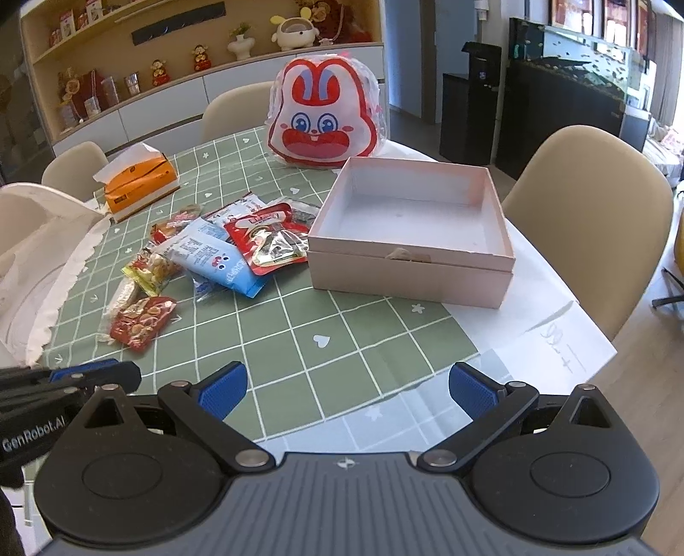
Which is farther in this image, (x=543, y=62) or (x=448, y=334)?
(x=543, y=62)

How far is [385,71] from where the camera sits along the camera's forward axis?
4.224 ft

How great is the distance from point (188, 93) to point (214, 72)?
0.147 m

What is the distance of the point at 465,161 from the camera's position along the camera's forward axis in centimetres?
222.0

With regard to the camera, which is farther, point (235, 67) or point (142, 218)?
point (235, 67)

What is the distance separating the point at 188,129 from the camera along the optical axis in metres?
1.194

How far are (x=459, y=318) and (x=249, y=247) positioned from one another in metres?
0.246

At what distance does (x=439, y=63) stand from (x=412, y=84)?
39.1 cm

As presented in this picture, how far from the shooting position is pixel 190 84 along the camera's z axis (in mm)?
1063

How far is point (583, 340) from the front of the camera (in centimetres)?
26.3

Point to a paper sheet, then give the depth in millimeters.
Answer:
(556, 338), 270 millimeters

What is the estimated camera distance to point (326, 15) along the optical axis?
3.892ft

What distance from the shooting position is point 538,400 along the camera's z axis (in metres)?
0.076

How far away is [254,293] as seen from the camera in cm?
33.2

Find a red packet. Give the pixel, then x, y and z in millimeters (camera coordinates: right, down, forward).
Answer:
(141, 323), at (-229, 39, 305)

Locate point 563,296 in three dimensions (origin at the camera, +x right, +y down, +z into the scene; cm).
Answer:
(24.9, 0.8, 30.4)

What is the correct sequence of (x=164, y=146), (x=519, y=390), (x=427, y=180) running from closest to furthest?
(x=519, y=390), (x=427, y=180), (x=164, y=146)

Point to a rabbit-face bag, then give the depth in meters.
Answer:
(325, 124), 0.490 meters

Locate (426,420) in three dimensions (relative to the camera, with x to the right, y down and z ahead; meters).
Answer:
(0.064, 0.105, 0.233)

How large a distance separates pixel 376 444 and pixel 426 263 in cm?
16.4
